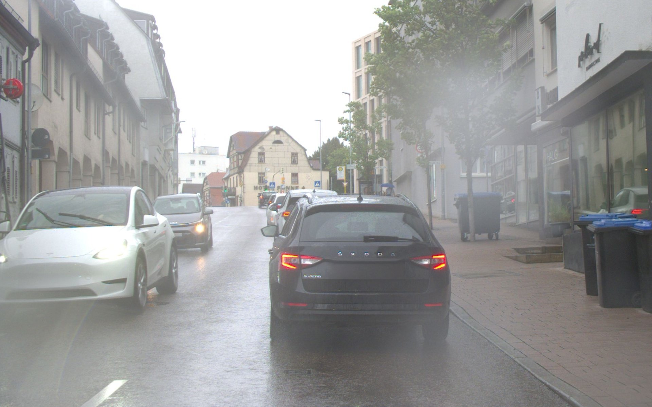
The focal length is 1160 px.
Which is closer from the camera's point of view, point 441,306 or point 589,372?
point 589,372

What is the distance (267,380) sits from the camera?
32.9 ft

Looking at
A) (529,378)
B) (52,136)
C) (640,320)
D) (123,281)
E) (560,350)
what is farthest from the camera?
(52,136)

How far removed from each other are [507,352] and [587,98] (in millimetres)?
7944

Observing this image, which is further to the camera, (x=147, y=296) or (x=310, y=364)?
(x=147, y=296)

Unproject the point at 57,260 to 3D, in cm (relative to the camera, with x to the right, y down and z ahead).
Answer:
(-319, 73, 1391)

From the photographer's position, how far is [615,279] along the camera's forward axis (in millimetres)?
13908

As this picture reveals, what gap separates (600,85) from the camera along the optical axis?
16720 mm

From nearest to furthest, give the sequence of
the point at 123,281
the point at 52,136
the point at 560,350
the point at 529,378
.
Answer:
the point at 529,378
the point at 560,350
the point at 123,281
the point at 52,136

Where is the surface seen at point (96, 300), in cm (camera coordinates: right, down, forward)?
(-274, 121, 1405)

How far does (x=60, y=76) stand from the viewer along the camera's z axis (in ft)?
133

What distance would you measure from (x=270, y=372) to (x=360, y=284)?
1.11 m

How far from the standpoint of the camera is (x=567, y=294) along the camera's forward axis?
15.7m

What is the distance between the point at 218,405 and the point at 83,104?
3859 cm

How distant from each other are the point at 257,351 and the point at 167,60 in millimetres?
64742

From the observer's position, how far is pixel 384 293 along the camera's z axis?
10.5m

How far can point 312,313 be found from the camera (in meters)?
10.4

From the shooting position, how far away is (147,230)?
1514 centimetres

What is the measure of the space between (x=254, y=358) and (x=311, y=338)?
0.63 meters

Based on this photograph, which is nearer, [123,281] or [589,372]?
[589,372]

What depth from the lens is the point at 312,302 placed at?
10426 mm

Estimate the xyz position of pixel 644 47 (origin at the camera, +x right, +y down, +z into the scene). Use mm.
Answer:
(4256, -2006, 15456)

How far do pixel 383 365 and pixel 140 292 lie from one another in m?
4.66
